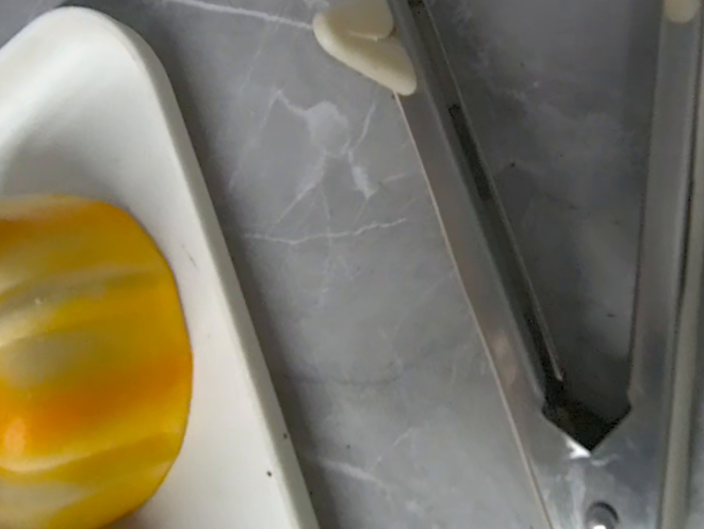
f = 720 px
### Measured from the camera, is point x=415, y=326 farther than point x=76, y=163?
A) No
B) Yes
A

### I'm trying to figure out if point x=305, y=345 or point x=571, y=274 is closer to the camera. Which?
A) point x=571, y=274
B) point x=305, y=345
A

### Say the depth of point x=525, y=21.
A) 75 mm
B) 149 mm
B

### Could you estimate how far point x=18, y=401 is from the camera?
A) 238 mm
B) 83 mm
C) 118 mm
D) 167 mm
D

